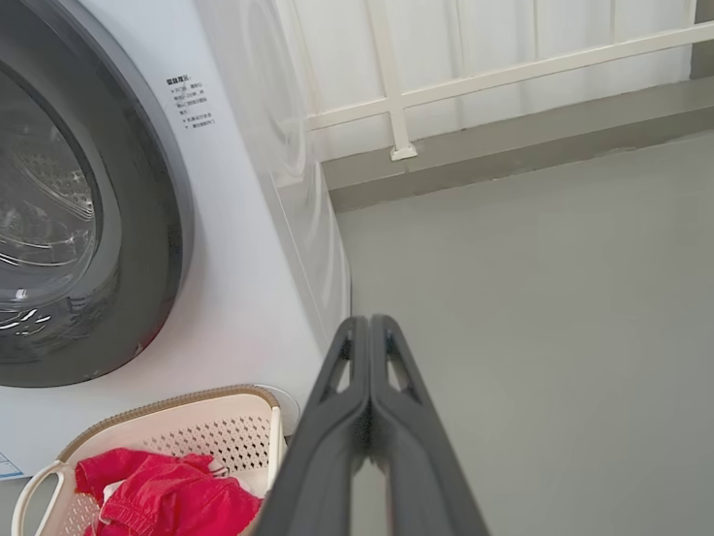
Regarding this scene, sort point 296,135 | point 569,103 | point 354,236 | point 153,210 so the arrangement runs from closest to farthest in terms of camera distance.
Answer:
point 153,210 < point 296,135 < point 354,236 < point 569,103

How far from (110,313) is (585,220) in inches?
32.56

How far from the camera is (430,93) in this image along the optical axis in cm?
111.0

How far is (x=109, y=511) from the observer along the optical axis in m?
0.46

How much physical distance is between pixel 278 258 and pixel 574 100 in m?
1.11

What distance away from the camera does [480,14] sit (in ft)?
3.63

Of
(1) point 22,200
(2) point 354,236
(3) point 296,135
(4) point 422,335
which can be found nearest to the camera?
(1) point 22,200

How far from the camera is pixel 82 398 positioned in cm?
58.2

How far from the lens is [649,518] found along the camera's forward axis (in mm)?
456

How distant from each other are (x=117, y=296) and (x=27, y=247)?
0.491ft

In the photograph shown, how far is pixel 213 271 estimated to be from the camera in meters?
0.48

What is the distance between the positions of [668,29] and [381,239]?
900 mm

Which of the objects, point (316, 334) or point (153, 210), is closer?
point (153, 210)

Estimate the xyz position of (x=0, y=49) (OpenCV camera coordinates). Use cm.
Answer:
(-27.7, -16.9, 35.2)

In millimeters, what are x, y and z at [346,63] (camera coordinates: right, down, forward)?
(-28, -493, 1130)

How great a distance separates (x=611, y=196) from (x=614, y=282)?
0.29 meters

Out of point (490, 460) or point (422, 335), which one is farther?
point (422, 335)

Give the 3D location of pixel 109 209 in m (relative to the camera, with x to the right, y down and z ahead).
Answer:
(-0.224, -0.053, 0.424)

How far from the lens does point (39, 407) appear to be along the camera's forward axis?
1.939 feet

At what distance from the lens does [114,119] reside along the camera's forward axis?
36.4cm

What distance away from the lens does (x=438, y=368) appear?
0.69m

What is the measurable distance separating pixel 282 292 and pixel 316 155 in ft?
1.05
